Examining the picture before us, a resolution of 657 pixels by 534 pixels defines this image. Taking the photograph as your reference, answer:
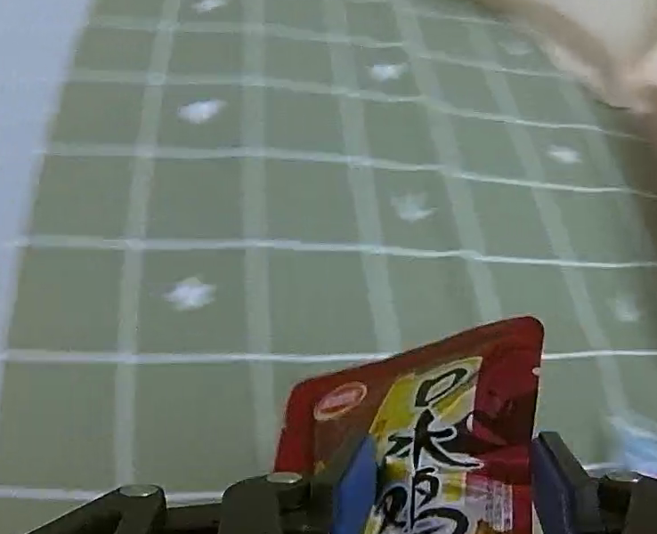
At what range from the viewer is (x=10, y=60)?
306 mm

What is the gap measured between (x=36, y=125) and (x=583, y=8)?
1.119 ft

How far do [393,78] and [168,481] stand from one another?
24.3cm

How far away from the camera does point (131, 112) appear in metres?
0.298

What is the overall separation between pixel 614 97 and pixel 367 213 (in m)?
0.212

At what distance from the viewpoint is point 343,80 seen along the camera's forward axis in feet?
1.123

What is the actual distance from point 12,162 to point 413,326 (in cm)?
18.7

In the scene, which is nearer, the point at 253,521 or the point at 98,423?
the point at 253,521

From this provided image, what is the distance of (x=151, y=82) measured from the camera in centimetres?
31.2

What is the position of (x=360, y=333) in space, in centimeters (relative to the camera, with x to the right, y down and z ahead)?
(1.2, 2.5, 25.1)

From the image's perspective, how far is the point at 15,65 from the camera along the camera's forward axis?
304mm

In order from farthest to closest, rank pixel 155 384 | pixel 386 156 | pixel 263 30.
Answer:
pixel 263 30, pixel 386 156, pixel 155 384

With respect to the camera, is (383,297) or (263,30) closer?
(383,297)

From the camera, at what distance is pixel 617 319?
11.12 inches

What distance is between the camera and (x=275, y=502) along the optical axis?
0.304 ft

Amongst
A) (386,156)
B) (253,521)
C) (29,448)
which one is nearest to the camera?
(253,521)

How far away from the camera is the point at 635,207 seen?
333mm

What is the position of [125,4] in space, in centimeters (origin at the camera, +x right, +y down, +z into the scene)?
(-12.1, -14.9, 35.0)

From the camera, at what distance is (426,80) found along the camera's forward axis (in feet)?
1.176

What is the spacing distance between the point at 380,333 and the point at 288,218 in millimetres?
63

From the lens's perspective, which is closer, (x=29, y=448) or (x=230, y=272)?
(x=29, y=448)

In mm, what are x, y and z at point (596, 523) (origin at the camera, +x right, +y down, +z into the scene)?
(39, 38, 88)
